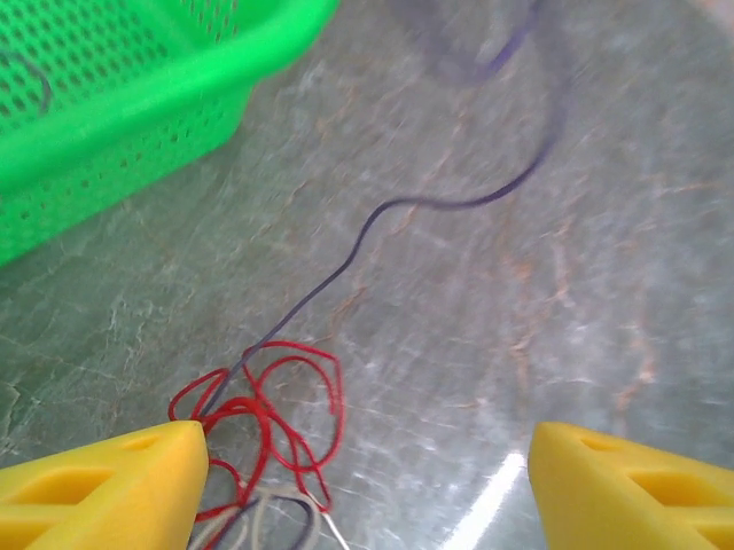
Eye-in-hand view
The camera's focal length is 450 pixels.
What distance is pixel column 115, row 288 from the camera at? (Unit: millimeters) 195mm from the camera.
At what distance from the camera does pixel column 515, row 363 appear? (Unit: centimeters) I'd say 23.3cm.
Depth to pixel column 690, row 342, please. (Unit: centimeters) 26.8cm.
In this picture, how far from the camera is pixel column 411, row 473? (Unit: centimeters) 20.1cm.
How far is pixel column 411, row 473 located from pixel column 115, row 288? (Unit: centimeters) It's about 15.4cm.
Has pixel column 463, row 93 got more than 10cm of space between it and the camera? yes
